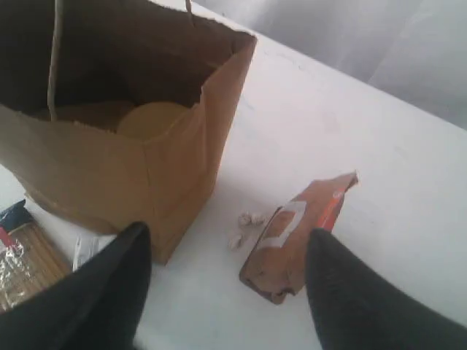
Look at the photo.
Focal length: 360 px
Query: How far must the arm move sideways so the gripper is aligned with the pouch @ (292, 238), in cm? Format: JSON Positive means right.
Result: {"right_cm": 6.3}
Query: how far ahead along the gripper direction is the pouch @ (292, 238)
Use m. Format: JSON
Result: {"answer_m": 0.211}
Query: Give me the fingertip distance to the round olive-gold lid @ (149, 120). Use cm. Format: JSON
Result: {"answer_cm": 27.6}
